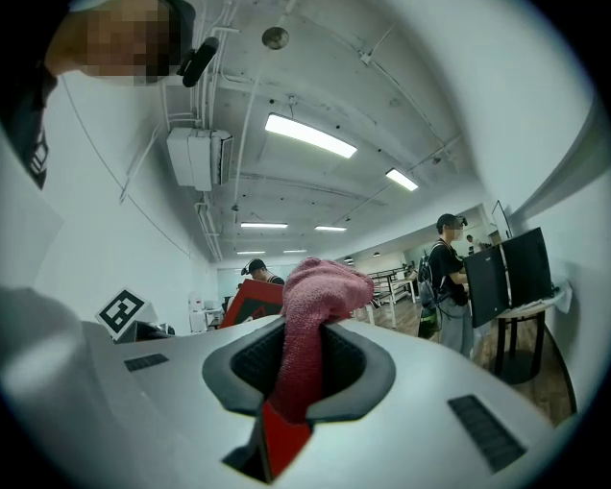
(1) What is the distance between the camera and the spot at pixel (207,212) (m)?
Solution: About 2.457 m.
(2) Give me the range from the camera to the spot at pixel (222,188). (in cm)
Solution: About 289.4 cm.
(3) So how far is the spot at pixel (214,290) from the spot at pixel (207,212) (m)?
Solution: About 3.832 m.
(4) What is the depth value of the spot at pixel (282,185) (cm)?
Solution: About 319.1 cm.
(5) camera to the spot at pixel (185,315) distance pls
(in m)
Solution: About 2.273 m.
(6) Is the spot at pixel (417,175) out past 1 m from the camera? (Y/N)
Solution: Y.
